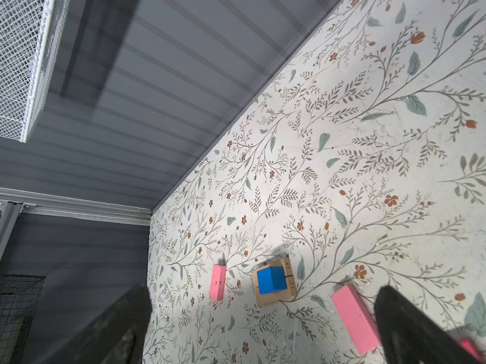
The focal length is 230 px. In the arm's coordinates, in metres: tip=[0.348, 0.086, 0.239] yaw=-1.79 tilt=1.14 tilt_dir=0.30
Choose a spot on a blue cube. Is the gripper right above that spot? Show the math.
Blue cube: pixel (271, 279)
Going straight down, the gripper lands at: (422, 287)
Offset right in the image: about -0.175 m
Offset up in the image: about 0.009 m
Image right, in the arm's axes = (cos(yaw), sin(yaw)) = (cos(-1.79), sin(-1.79)) = (-0.217, -0.976)
Image up, in the arm's axes = (-sin(yaw), cos(yaw)) = (0.976, -0.217)
Move = offset right * image right + offset up * image up = -0.175 * (-0.217, -0.976) + 0.009 * (0.976, -0.217) = (0.047, 0.169) m
New position = tip + move = (0.348, 0.086) + (0.047, 0.169) = (0.395, 0.255) m
Length of the move = sqrt(0.047^2 + 0.169^2) = 0.175 m
Lined up (within 0.02 m)? 0.175 >= 0.02, so no
